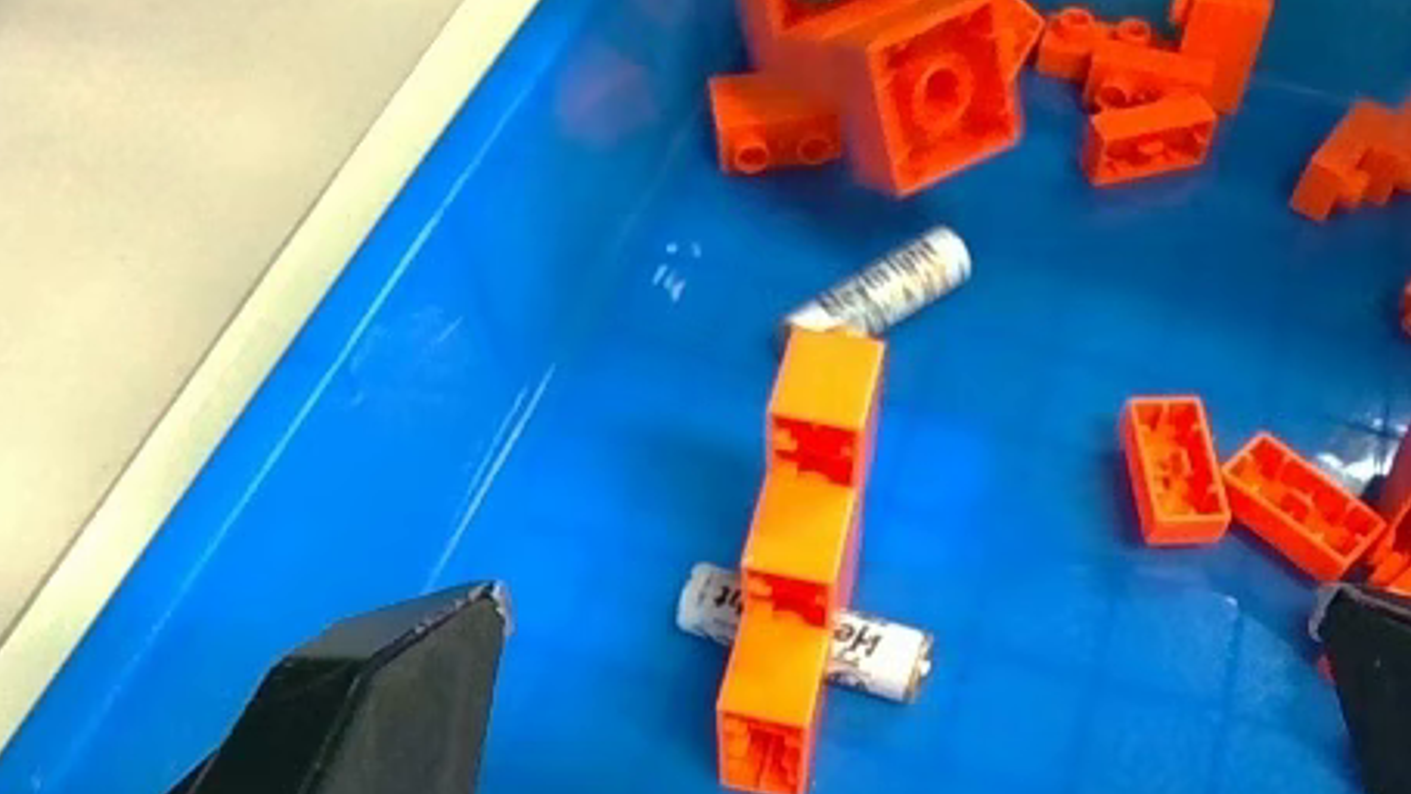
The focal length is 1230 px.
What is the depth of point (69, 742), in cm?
15.8
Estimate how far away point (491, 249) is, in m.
0.23
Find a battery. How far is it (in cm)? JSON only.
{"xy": [882, 655], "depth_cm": 21.5}
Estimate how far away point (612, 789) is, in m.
0.21
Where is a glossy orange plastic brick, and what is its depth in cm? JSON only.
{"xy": [1288, 500], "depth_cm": 23.5}
